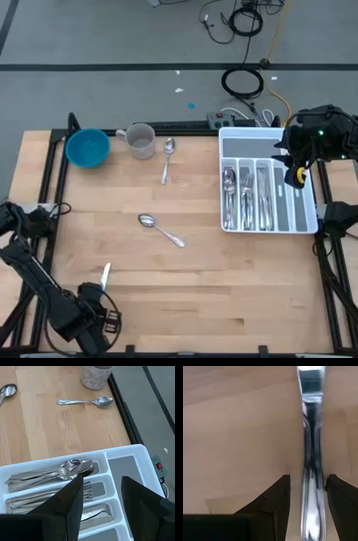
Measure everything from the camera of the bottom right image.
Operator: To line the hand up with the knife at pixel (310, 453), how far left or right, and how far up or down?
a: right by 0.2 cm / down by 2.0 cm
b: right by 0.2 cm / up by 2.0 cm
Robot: b: right by 0.2 cm / up by 2.0 cm
